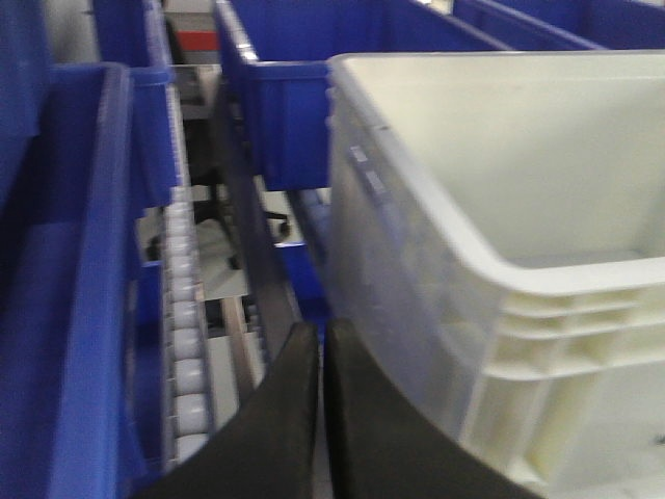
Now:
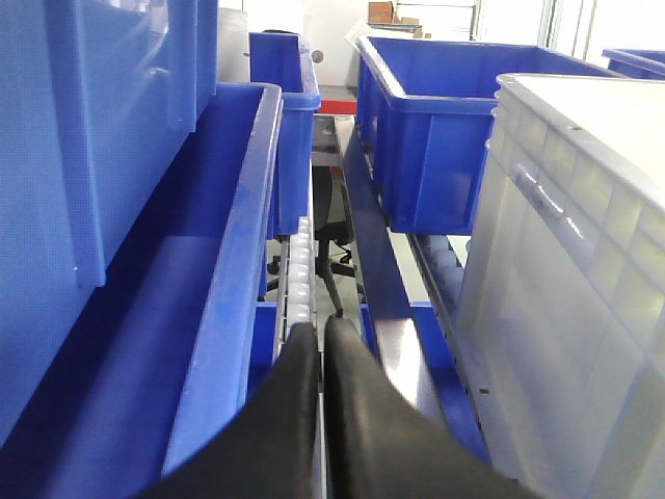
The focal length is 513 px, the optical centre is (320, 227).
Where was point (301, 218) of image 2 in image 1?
[174, 188]
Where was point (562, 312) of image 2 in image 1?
[391, 277]
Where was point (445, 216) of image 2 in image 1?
[314, 172]
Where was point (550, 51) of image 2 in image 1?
out of view
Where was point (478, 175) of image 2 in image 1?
hidden
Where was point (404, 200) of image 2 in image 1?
[272, 160]
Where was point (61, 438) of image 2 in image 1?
out of view
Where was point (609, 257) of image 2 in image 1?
[410, 243]
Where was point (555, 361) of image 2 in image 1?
[390, 314]
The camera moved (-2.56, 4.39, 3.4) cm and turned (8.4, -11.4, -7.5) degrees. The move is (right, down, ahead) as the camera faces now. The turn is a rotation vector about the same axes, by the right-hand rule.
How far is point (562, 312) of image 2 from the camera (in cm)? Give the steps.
In image 1: (391, 277)
Lens distortion: small
Without the rotation = (391, 277) rotated by (-8.4, 11.4, 7.5) degrees = (490, 376)
Shift in x = 490 - 562 = -72 px
Pixels from centre = 490 - 320 = 170 px
Depth = (focal length * move right - pixels from centre * move ahead) / shift = (513 * (-2.56) - 170 * 3.4) / (-72) = (-1313.28 - 578) / (-72) = -1891.28 / (-72) = 26.3 cm
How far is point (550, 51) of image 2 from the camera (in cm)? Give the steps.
In image 1: out of view, so can't triangulate
Depth ≈ 87.5 cm
